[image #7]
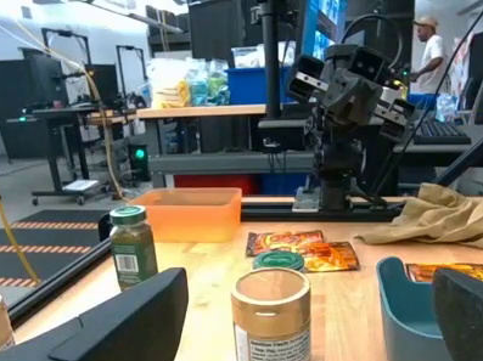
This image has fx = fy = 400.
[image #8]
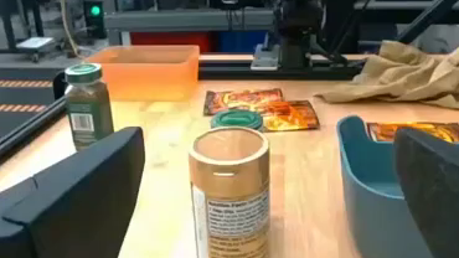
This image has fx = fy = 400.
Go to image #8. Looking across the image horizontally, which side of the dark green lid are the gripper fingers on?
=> right
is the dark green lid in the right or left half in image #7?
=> left
